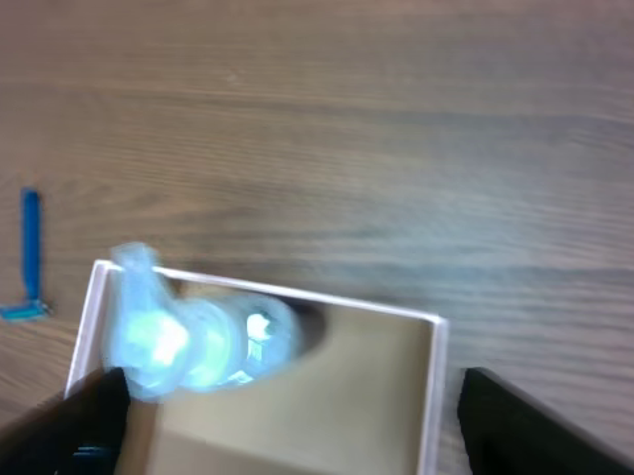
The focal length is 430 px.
Before grasping the blue handle seen at (31,206), should you move the gripper right?
A. No
B. Yes
A.
please estimate depth for the blue handle seen at (31,206)
A. 37.9 cm
B. 77.8 cm
A.
